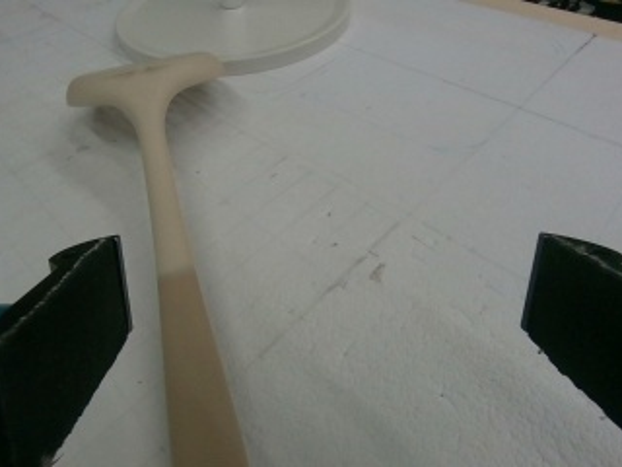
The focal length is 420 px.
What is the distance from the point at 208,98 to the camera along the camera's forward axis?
0.292m

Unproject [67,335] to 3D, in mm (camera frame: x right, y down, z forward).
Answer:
(-41, 17, 68)

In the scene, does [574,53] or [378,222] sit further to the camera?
[574,53]

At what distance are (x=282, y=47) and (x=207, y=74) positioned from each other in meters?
0.074

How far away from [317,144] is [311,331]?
0.405ft

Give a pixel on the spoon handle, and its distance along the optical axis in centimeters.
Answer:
(191, 380), 15.6 centimeters

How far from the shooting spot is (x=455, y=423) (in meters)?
0.150

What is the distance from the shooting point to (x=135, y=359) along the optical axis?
164 mm

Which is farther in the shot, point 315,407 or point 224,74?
point 224,74

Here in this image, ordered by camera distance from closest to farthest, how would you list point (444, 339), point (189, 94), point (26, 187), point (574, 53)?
1. point (444, 339)
2. point (26, 187)
3. point (189, 94)
4. point (574, 53)

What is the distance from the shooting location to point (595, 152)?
24.5 cm

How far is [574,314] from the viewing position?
0.083 m

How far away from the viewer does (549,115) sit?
269mm

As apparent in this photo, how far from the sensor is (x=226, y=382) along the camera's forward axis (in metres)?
0.158

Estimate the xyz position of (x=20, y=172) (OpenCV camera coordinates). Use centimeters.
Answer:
(-17.7, -3.7, 24.3)

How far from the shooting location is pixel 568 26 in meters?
0.348

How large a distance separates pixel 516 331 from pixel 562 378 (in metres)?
0.022

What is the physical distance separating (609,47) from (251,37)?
0.265 m
